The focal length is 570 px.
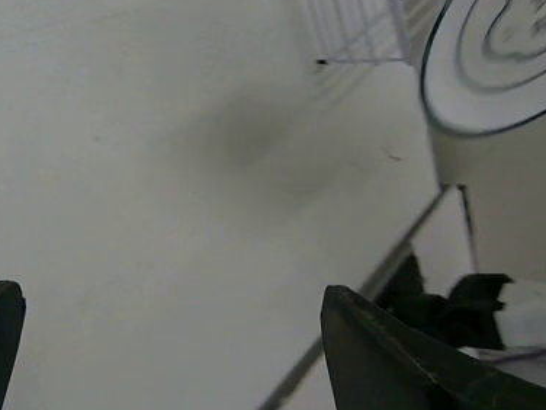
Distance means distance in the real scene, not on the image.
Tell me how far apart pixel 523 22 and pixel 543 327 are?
38.5cm

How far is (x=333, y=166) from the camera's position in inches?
26.60

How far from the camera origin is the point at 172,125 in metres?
0.470

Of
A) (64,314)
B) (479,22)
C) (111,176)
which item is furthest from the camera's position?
(111,176)

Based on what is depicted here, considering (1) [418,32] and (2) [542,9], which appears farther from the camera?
(1) [418,32]

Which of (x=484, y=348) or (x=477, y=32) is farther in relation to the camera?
(x=484, y=348)

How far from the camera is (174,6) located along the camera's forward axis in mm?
477

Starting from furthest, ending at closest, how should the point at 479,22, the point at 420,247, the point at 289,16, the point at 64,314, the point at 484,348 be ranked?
the point at 420,247 → the point at 484,348 → the point at 289,16 → the point at 64,314 → the point at 479,22

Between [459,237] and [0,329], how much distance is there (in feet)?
3.070

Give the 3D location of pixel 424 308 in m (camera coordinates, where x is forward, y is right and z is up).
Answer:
(0.739, 0.187, -0.130)

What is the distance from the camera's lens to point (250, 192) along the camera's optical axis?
1.810ft

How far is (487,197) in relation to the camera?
3.197 feet

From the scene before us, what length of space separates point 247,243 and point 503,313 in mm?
310

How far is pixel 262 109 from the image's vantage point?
1.872ft

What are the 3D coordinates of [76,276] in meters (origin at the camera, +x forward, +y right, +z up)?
(0.389, -0.139, -0.051)

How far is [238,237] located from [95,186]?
16.8cm

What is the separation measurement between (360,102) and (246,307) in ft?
1.061

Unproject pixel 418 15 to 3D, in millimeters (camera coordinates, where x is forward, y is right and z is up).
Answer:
(900, 214, 282)

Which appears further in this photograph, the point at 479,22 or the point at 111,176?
the point at 111,176

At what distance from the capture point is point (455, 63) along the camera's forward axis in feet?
1.201

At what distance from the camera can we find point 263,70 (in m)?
0.574

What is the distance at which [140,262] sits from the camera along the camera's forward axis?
1.435 ft

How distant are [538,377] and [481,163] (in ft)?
1.292
